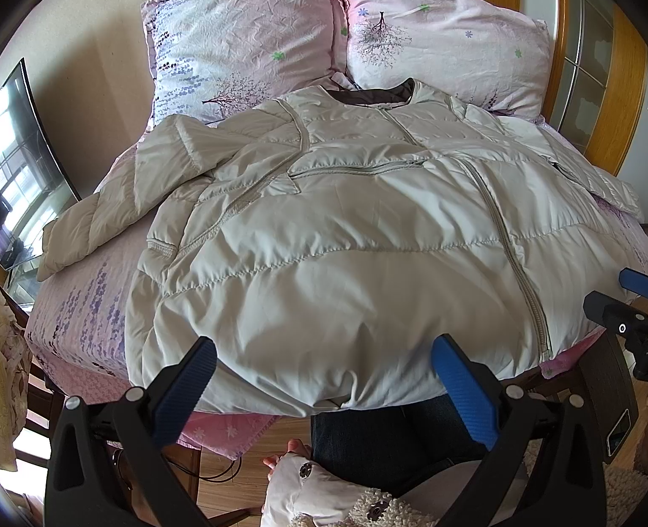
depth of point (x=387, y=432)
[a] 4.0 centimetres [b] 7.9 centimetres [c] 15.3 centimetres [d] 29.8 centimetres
[d] 29.8 centimetres
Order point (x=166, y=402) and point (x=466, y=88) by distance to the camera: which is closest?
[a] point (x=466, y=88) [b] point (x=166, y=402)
[b] point (x=166, y=402)
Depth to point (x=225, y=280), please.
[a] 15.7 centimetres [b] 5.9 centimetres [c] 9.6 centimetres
[a] 15.7 centimetres
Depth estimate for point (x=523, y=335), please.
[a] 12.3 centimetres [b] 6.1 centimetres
[a] 12.3 centimetres
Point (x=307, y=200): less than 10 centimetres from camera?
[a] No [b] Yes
[a] No
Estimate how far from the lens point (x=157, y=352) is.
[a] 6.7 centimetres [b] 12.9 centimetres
[b] 12.9 centimetres
